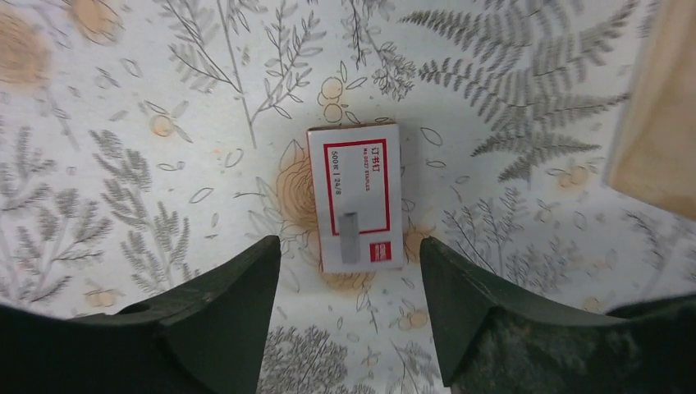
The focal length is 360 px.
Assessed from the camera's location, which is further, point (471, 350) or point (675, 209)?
point (675, 209)

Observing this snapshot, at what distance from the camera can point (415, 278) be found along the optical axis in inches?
7.33

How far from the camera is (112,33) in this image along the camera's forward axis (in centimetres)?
14.3

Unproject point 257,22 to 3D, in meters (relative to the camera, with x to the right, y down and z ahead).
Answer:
(-0.038, -0.073, 0.144)

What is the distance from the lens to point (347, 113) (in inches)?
6.19

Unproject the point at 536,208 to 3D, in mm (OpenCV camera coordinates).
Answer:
(92, 3, 176)

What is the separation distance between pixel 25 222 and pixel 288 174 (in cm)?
12.8

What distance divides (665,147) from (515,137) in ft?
0.181

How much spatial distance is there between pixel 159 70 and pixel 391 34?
99 millimetres

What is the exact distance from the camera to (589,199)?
175 mm

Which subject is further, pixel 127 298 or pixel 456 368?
pixel 127 298

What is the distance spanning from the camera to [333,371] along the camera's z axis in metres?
0.205

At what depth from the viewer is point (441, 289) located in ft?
0.377

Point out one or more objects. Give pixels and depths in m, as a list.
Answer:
- short silvery-grey strip (350, 238): 0.164 m
- wooden rack post (657, 107): 0.145 m

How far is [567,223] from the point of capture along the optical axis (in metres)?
0.179

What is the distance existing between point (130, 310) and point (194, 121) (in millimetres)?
102

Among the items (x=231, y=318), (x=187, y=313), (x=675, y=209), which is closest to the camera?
(x=187, y=313)

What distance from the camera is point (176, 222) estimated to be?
171 millimetres
